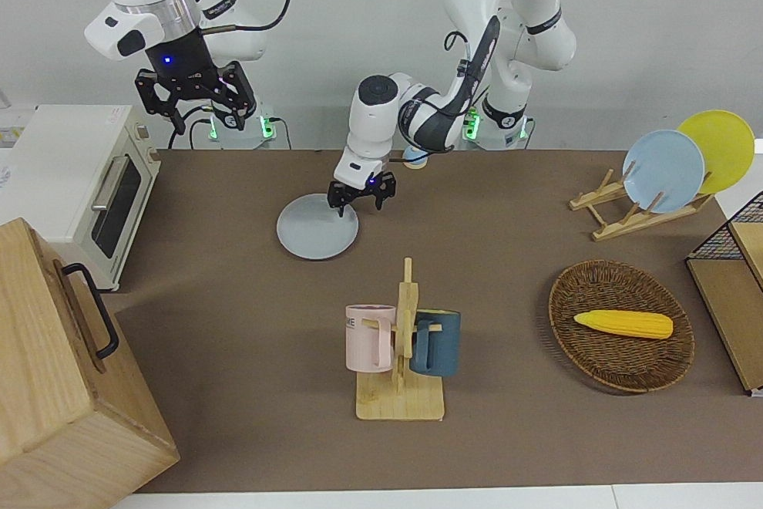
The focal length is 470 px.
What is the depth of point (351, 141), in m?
0.90
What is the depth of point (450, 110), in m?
0.85
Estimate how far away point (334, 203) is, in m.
1.03
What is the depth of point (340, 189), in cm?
101.0
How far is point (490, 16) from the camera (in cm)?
82.3
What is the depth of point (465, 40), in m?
0.84
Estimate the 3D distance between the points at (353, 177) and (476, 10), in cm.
36.4
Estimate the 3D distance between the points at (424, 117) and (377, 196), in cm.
24.5
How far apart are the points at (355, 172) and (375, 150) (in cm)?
5.6
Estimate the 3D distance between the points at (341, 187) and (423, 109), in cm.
25.2
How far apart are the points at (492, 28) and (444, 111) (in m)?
0.16
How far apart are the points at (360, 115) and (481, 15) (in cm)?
27.0
